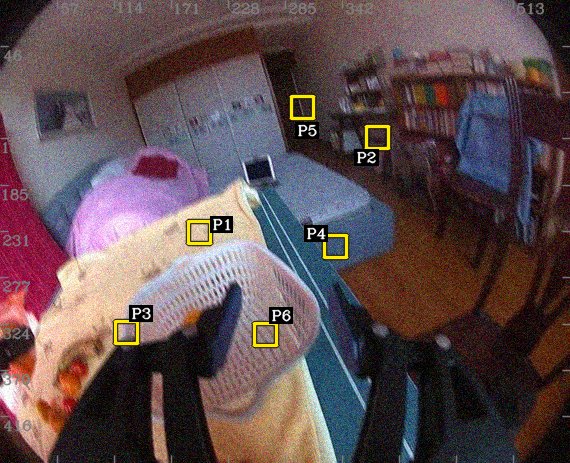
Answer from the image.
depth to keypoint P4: 1175 mm
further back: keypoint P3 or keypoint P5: keypoint P5
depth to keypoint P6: 209 mm
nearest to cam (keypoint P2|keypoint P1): keypoint P1
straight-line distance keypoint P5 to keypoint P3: 5642 mm
